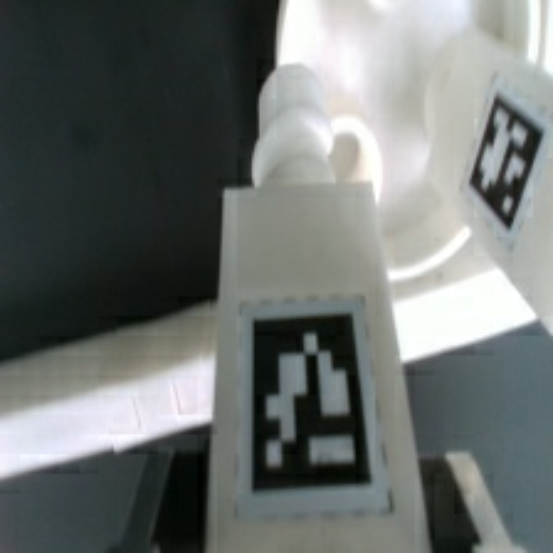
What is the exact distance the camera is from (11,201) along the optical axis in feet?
0.62

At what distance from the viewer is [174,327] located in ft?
0.67

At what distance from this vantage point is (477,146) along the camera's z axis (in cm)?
14.0

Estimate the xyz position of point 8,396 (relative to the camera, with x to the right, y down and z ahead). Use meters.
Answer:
(-0.136, 0.035, 0.196)

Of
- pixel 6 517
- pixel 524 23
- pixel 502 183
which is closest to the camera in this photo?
pixel 502 183

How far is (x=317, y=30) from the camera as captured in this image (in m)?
0.17

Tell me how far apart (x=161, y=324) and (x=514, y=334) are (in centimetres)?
19.8

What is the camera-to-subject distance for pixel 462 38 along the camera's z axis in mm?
153

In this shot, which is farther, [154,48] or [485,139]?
[154,48]

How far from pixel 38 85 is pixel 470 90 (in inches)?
7.20

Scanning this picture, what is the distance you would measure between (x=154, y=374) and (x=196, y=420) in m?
0.02

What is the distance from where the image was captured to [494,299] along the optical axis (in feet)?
0.60

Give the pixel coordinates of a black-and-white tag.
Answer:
(309, 386)

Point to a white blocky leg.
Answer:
(302, 248)

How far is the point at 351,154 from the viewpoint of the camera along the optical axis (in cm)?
18.4

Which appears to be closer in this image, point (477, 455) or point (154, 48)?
point (154, 48)

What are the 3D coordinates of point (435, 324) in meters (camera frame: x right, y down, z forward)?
(0.073, 0.014, 0.185)

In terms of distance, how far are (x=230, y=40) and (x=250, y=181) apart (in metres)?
0.04

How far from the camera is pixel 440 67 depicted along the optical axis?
0.17 metres
